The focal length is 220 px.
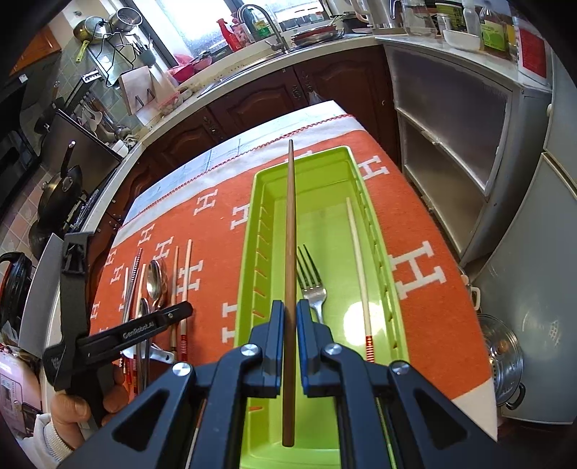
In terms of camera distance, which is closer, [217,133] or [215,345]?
[215,345]

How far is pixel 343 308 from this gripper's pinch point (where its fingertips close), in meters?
0.067

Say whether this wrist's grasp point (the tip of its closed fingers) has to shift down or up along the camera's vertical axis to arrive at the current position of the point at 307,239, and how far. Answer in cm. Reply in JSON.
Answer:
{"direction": "up", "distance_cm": 4.6}

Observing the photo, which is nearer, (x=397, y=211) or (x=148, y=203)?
(x=397, y=211)

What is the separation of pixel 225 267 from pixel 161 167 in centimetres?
89.9

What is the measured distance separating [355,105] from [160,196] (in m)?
0.805

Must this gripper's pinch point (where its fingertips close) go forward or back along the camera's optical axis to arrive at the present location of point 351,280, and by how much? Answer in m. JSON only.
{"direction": "forward", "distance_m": 0.059}

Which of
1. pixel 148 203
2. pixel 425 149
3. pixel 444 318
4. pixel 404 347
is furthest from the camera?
pixel 425 149

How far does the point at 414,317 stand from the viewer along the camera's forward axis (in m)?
0.151

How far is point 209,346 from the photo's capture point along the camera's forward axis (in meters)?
0.207

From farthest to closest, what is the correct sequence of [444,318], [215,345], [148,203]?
[148,203] > [215,345] > [444,318]

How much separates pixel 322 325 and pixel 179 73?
153.3 cm

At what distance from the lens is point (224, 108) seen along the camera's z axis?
2.337 ft

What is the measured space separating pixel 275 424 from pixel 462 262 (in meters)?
0.800

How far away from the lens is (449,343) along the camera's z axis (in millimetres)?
126

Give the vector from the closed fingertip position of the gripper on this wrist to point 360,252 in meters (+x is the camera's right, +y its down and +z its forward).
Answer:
(0.065, -0.033, 0.067)

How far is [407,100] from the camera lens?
23.37 inches

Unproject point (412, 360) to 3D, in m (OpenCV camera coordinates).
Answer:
(0.094, 0.085, 0.133)

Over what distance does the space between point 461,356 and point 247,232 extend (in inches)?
8.61

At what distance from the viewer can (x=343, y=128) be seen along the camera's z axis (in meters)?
0.333

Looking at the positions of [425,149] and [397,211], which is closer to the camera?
[397,211]

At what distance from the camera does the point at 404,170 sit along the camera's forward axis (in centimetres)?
94.2

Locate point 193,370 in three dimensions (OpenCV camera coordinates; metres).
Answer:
(-0.034, 0.044, 0.065)

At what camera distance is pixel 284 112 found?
2.494 ft

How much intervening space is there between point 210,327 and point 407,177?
1104mm

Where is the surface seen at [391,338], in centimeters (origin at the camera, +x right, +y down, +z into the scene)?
(7.2, 6.3, 13.5)

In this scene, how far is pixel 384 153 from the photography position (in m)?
0.265
